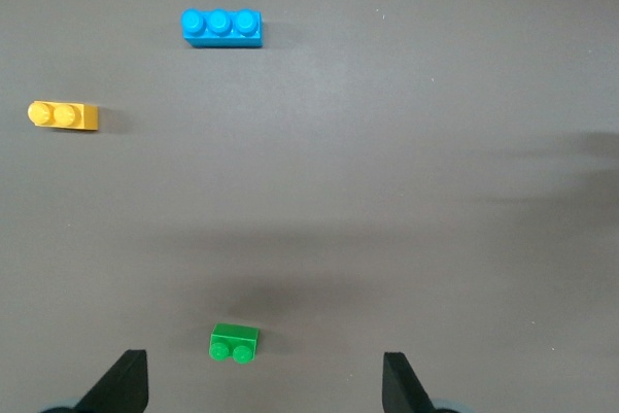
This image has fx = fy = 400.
the block at pixel column 208, row 29 alignment move from the gripper's centerline ... left: 91 mm; up: 250 mm
the green two-stud brick at pixel column 235, row 341 side relative to gripper (left/right) ... left
